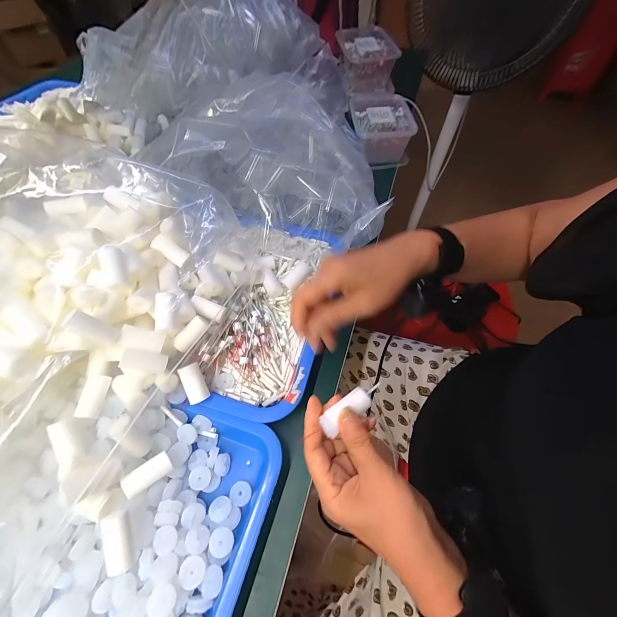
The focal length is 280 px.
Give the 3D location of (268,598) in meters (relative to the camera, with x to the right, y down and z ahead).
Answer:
(-0.035, 0.257, 0.247)

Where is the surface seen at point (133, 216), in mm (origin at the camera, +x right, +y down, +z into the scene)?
(-193, -102, 308)

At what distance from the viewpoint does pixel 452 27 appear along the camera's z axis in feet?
2.17

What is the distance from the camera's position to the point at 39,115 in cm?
51.4

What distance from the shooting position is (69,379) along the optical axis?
29.1 centimetres

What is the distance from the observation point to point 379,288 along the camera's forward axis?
0.839 feet

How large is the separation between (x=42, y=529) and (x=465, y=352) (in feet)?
1.94

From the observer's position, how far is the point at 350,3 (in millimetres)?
740

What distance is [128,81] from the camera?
60.3 centimetres

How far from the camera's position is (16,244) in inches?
10.97

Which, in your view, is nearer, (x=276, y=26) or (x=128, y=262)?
(x=128, y=262)

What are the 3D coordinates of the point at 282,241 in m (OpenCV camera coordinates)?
(-0.040, -0.103, 0.427)

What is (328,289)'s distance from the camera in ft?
0.83

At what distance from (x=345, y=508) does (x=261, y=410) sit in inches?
5.04

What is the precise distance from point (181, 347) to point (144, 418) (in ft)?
0.27

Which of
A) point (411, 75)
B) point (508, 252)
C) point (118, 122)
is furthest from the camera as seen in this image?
point (411, 75)

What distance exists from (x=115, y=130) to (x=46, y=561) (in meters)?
0.65

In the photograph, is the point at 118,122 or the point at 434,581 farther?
the point at 118,122

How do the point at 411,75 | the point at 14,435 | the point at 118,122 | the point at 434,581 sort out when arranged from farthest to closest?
the point at 411,75, the point at 118,122, the point at 14,435, the point at 434,581

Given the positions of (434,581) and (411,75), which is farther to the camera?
(411,75)

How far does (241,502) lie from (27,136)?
2.296ft

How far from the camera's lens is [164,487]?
0.885 feet

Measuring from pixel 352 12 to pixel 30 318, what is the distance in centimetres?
104.5
